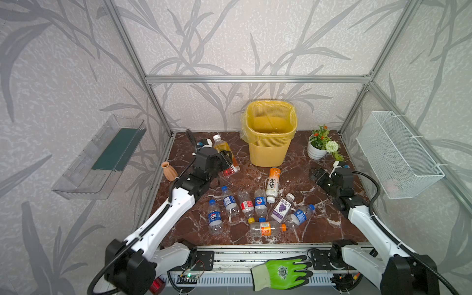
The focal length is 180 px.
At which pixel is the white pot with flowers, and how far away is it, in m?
(319, 144), 1.052 m
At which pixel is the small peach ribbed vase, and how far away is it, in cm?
(170, 173), 94.3 cm
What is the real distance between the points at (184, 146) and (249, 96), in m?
0.515
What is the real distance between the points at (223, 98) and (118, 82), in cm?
51.0
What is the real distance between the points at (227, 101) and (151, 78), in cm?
41.7
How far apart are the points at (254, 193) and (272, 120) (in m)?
0.428
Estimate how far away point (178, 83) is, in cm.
99.6
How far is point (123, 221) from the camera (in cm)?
82.2
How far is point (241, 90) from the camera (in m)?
1.033
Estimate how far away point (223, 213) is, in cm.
88.2
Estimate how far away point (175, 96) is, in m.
1.060
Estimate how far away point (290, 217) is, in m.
0.856
